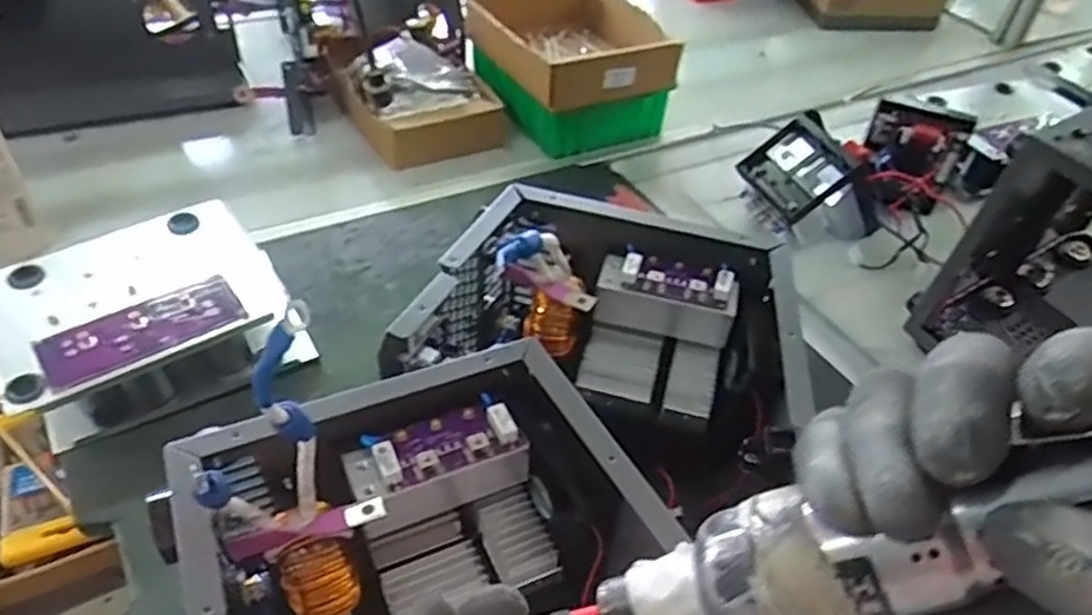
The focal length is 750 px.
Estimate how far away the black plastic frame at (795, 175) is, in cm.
77.3
